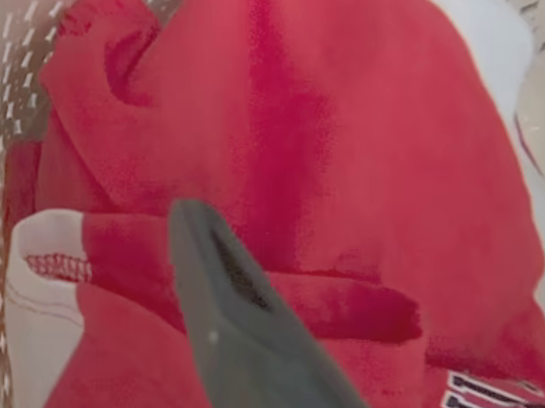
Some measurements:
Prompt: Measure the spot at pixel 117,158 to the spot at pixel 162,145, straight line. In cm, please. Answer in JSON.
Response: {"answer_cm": 1.1}

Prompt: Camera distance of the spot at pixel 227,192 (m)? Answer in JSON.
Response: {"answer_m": 0.165}

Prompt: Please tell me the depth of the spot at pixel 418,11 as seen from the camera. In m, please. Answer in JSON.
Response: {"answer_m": 0.198}

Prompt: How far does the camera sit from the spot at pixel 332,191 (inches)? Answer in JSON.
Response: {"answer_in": 6.9}

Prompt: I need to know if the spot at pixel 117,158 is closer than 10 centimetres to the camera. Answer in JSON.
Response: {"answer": false}

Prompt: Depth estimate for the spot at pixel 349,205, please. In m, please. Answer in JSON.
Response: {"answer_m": 0.178}

